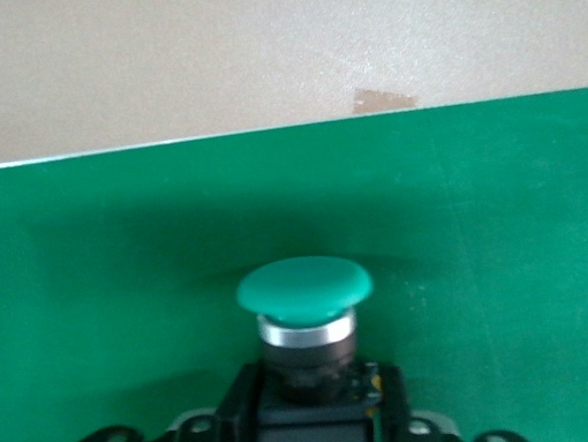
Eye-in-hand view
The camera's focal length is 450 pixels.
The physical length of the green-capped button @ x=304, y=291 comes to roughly 0.04 m.
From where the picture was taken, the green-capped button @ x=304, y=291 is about 0.13 m away.
